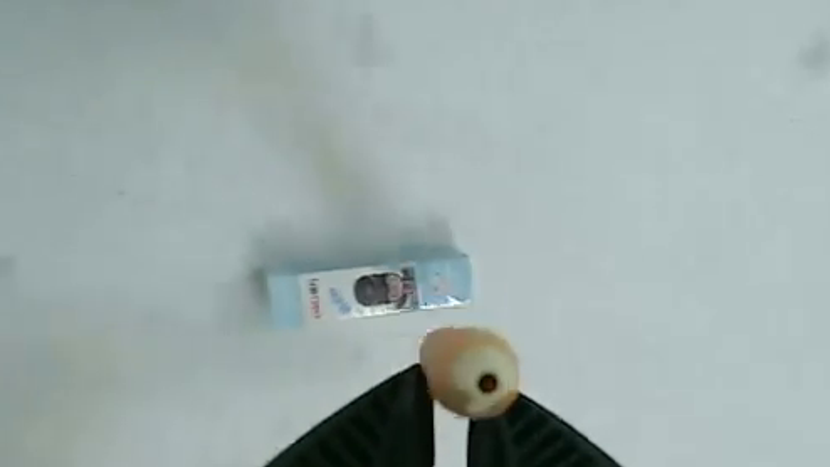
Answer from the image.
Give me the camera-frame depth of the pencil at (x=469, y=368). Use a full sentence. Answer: In this image, the depth of the pencil at (x=469, y=368) is roughly 127 millimeters.
